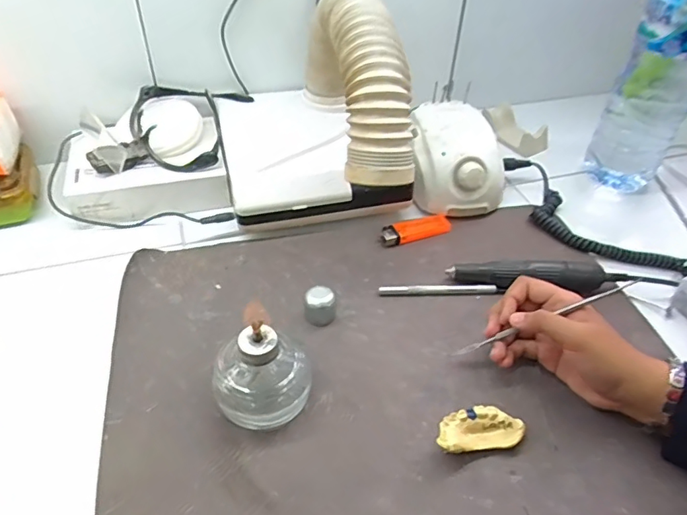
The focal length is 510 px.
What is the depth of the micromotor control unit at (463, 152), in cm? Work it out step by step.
Opposite edges: (457, 101), (457, 217)
True span across the line of sight ≈ 13.9 cm
Span in pixels = 217 - 101 = 116 px
Distance = focal length · true span / span in pixels = 510 · 13.9 / 116 = 61.1 cm
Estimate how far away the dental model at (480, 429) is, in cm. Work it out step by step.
Opposite edges: (438, 434), (525, 425)
True span across the line of sight ≈ 6.8 cm
Span in pixels = √((525 - 438)² + (434 - 425)²) = 87 px
Distance = focal length · true span / span in pixels = 510 · 6.8 / 87 = 39.9 cm
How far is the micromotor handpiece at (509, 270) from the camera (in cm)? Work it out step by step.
Opposite edges: (448, 268), (607, 280)
True span across the line of sight ≈ 16.0 cm
Span in pixels = √((607 - 448)² + (280 - 268)²) = 159 px
Distance = focal length · true span / span in pixels = 510 · 16.0 / 159 = 51.3 cm
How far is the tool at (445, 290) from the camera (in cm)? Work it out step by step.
Opposite edges: (377, 290), (499, 289)
True span across the line of sight ≈ 12.0 cm
Span in pixels = √((499 - 377)² + (290 - 289)²) = 122 px
Distance = focal length · true span / span in pixels = 510 · 12.0 / 122 = 50.2 cm
